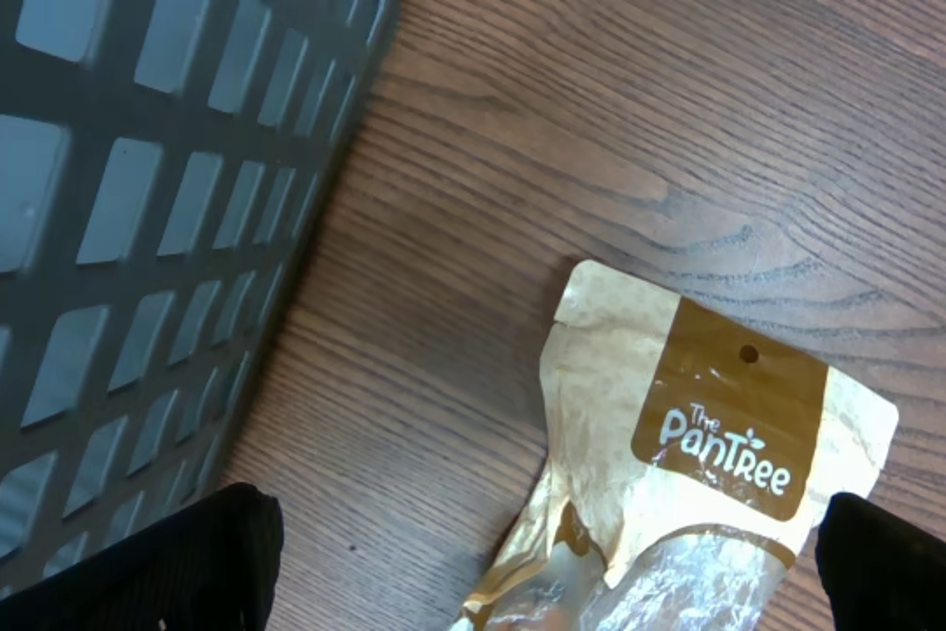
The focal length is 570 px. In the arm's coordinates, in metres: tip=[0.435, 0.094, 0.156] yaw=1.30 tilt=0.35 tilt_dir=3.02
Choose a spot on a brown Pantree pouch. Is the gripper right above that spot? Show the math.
Brown Pantree pouch: pixel (713, 430)
Spot straight below the gripper: (558, 367)
Gap right in the picture: about 0.058 m
Gap up in the picture: about -0.021 m
Picture right, in the arm's axes = (cos(yaw), sin(yaw)) = (cos(1.30), sin(1.30)) = (0.267, 0.964)
Picture up, in the arm's axes = (-sin(yaw), cos(yaw)) = (-0.964, 0.267)
Move = gap right * picture right + gap up * picture up = 0.058 * (0.267, 0.964) + (-0.021) * (-0.964, 0.267) = (0.036, 0.050) m
Target = tip + move = (0.435, 0.094) + (0.036, 0.050) = (0.471, 0.144) m
Length of the move = sqrt(0.036^2 + 0.050^2) = 0.062 m
Lined up (within 0.02 m)? 0.062 >= 0.02, so no
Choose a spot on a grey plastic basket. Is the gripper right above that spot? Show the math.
Grey plastic basket: pixel (169, 106)
Spot straight below the gripper: (558, 367)
Gap right in the picture: about -0.074 m
Gap up in the picture: about 0.072 m
Picture right, in the arm's axes = (cos(yaw), sin(yaw)) = (cos(1.30), sin(1.30)) = (0.267, 0.964)
Picture up, in the arm's axes = (-sin(yaw), cos(yaw)) = (-0.964, 0.267)
Move = gap right * picture right + gap up * picture up = -0.074 * (0.267, 0.964) + 0.072 * (-0.964, 0.267) = (-0.089, -0.052) m
Target = tip + move = (0.435, 0.094) + (-0.089, -0.052) = (0.346, 0.042) m
Length of the move = sqrt((-0.089)^2 + (-0.052)^2) = 0.103 m
Lined up (within 0.02 m)? 0.103 >= 0.02, so no
